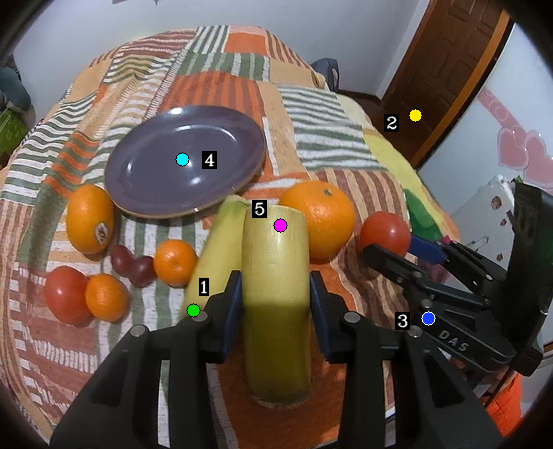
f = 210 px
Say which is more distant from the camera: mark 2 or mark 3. mark 2
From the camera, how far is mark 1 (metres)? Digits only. 0.111
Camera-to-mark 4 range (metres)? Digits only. 0.216
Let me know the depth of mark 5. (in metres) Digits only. 0.105
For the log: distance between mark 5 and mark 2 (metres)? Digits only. 2.072
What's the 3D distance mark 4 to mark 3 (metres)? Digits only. 0.259
